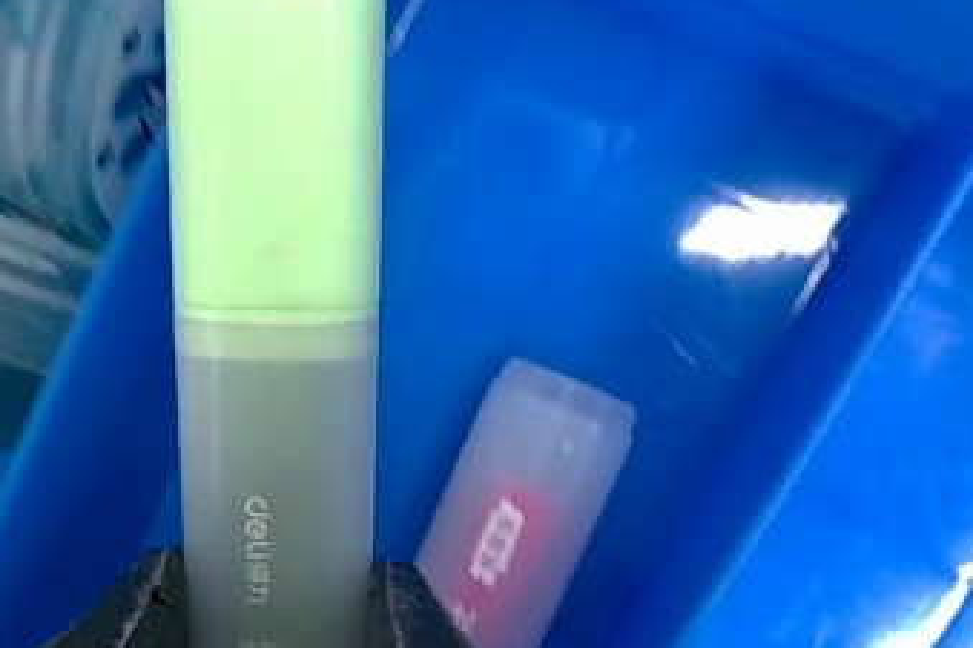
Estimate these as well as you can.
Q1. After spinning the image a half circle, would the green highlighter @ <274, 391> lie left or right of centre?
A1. Right.

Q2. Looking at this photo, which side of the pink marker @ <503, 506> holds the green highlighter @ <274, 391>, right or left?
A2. Left.

